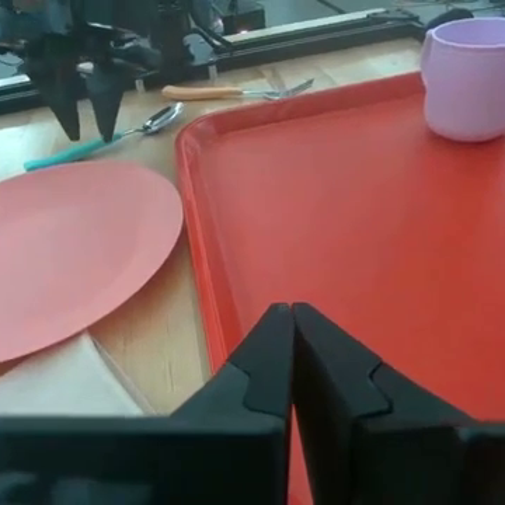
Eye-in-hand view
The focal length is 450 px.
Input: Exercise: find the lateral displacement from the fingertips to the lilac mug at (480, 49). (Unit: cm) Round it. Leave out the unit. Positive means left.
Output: -18
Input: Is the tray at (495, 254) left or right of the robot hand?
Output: right
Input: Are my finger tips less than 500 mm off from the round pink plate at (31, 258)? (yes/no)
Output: Yes.
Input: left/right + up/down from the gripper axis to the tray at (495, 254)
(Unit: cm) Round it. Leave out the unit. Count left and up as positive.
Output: -16, -5
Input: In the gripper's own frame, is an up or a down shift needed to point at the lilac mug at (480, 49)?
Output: up
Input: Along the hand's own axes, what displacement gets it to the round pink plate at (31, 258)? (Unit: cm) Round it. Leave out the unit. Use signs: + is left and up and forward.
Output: 19, -8, 25
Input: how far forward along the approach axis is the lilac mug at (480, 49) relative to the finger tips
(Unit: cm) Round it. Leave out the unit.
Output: 31
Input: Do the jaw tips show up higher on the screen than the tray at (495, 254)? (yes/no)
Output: No.
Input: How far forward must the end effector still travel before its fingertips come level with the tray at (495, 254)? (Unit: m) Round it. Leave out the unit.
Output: 0.19
